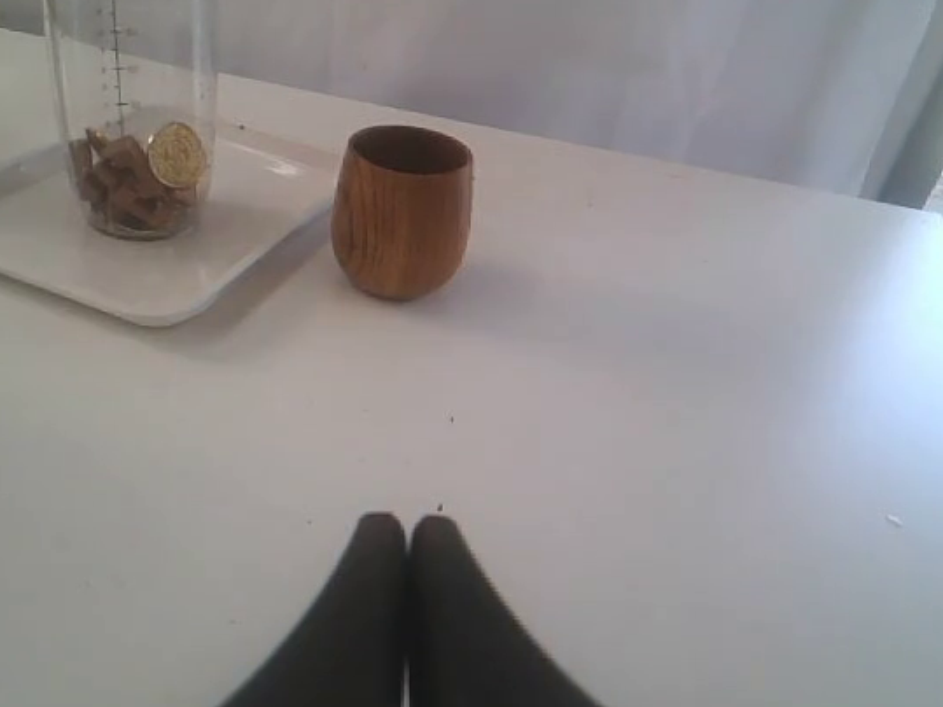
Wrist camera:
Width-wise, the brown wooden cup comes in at 2.8 inches.
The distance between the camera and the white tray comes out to 19.5 inches.
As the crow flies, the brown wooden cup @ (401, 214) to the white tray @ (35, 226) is 8.6 inches.
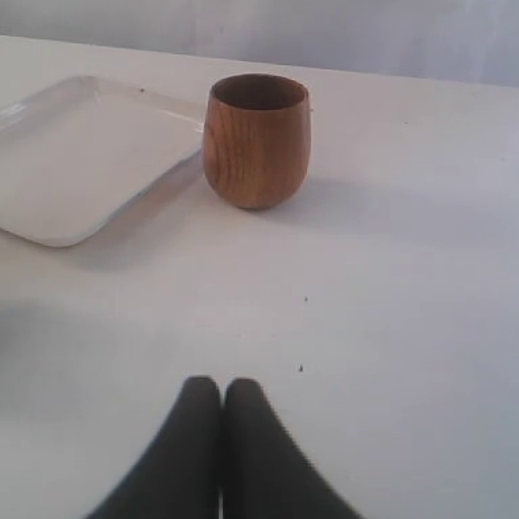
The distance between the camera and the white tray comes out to 20.6 inches.
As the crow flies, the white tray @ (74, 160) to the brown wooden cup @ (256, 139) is 6.4 inches.
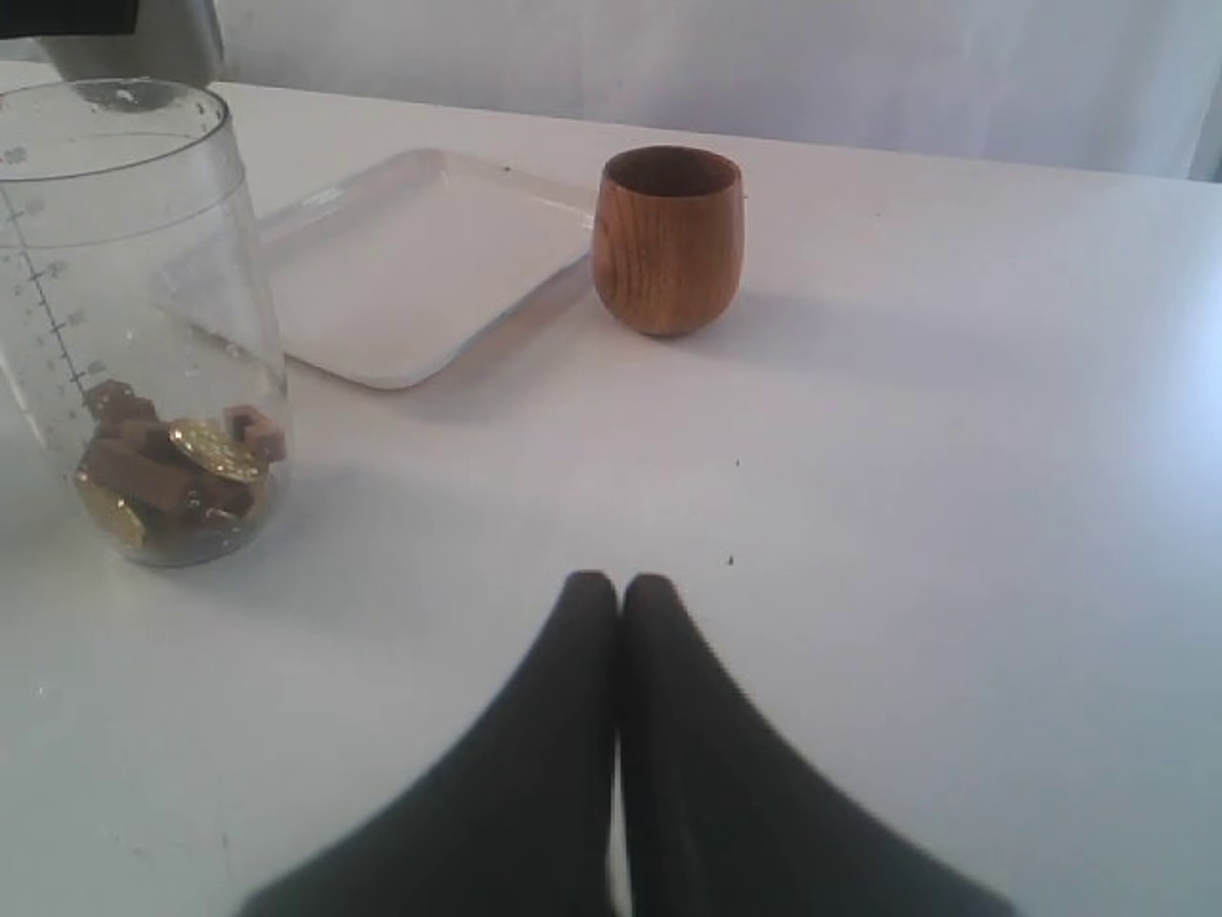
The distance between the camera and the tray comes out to 20.7 inches.
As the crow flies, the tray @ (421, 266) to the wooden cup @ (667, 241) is 6.3 inches.
